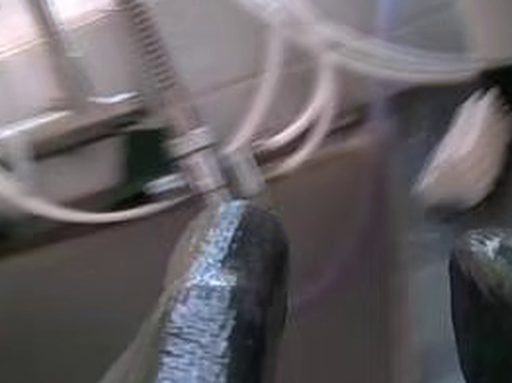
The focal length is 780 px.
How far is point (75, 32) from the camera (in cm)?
55.8
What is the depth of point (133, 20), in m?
0.419
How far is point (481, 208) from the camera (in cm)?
33.9
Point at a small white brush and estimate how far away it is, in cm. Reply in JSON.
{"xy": [464, 167], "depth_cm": 35.4}
